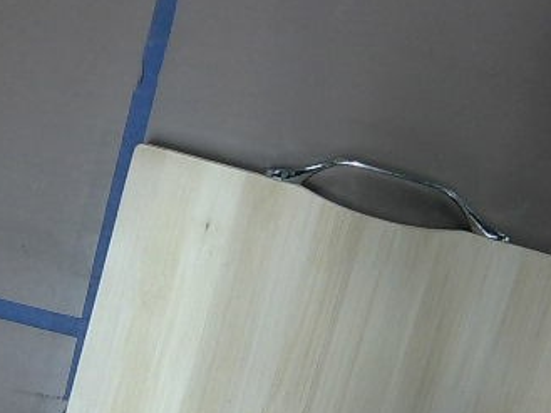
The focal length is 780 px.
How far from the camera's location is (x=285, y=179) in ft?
1.217

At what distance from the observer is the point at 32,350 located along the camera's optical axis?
0.386 m

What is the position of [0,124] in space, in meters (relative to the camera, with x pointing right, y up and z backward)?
(-0.134, 0.040, -0.382)

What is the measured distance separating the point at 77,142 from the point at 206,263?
0.087m

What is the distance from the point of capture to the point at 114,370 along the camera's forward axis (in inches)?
14.56

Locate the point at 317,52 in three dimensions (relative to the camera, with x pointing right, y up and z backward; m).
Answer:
(0.020, 0.073, -0.372)

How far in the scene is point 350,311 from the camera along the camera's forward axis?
36.3 cm

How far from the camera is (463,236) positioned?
360mm

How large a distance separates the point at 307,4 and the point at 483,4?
0.269 feet

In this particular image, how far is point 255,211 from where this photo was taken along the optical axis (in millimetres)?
364

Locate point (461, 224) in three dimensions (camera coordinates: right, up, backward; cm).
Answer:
(8.9, -0.9, -37.1)

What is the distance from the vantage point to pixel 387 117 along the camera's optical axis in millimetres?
371

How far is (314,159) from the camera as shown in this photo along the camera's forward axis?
37.4 cm

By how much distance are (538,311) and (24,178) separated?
10.01 inches

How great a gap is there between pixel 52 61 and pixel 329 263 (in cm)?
16.5

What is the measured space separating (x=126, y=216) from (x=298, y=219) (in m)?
0.082

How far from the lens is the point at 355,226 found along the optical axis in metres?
0.362

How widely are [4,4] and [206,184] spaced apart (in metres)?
0.133
